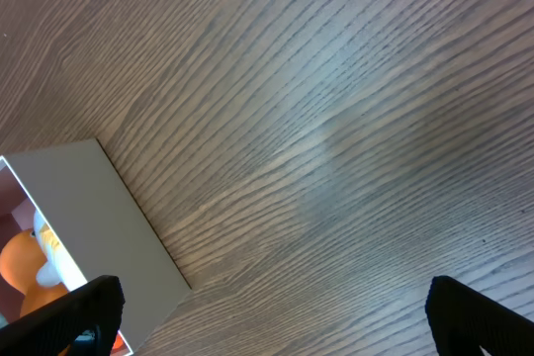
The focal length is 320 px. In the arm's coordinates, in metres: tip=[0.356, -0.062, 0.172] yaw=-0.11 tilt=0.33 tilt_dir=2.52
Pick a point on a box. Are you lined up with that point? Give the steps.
Box: at (60, 179)
Going straight down, the gripper lands at: (335, 163)
Gap right in the image: about -0.226 m
Gap up in the image: about -0.016 m
Image right, in the arm's axes = (cos(yaw), sin(yaw)) = (cos(-0.11), sin(-0.11)) = (0.994, -0.110)
Image up, in the arm's axes = (-sin(yaw), cos(yaw)) = (0.110, 0.994)
Move = gap right * image right + gap up * image up = -0.226 * (0.994, -0.110) + (-0.016) * (0.110, 0.994) = (-0.226, 0.009) m
Goal = tip + move = (0.356, -0.062) + (-0.226, 0.009) = (0.130, -0.053) m
Distance to move = sqrt((-0.226)^2 + 0.009^2) = 0.226 m
Lined up (within 0.02 m)? 0.226 >= 0.02, so no
